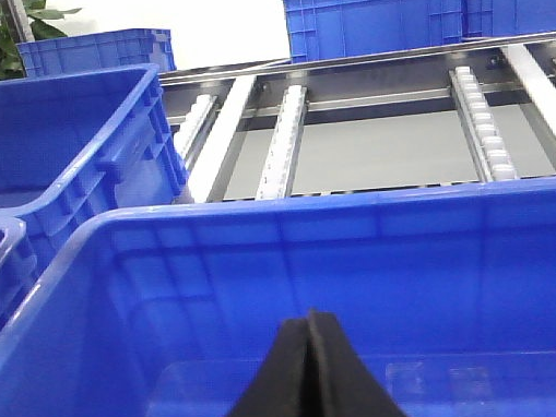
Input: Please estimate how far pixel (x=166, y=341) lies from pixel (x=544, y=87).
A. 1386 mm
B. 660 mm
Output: B
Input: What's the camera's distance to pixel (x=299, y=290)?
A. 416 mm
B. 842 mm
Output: A
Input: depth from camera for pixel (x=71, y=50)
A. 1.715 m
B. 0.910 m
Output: A
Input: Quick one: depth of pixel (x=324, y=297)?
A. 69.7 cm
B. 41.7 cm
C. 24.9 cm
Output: B
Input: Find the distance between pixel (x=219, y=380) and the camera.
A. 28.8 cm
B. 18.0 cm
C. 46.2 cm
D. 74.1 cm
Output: C
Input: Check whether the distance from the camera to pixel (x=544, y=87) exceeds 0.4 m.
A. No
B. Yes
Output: B
